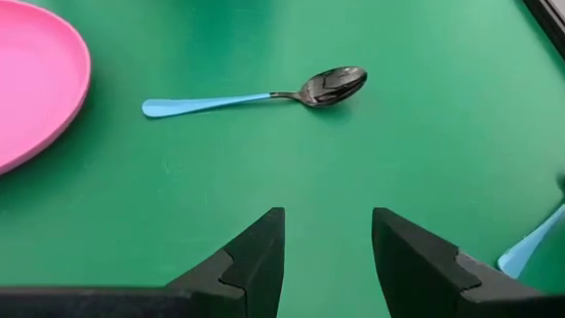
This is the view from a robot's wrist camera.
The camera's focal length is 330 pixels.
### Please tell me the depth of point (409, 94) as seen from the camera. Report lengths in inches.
Point (409, 94) sits about 13.3 inches away.

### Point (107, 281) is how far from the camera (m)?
I'd say 0.220 metres.

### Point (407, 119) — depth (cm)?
It's 32.0 centimetres away.

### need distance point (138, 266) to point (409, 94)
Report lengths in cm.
That's roughly 28.9 centimetres.

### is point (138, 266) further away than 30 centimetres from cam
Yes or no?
no

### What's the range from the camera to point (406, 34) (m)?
0.393 metres.

